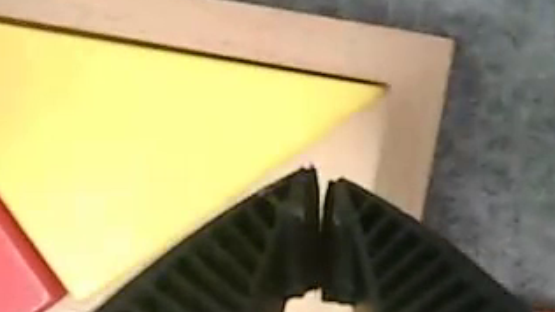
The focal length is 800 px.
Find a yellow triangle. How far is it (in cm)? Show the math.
Location: (111, 144)
Edges: (83, 295), (126, 44)
Span in the image = √((126 − 83)² + (295 − 44)²) = 255 px
Physical span ≈ 5.0 cm
Depth = focal length × physical span / span in the image = 800 × 5.0 / 255 = 15.7 cm
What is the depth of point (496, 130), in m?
0.16
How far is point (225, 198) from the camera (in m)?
0.15
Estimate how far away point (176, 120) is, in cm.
15.2
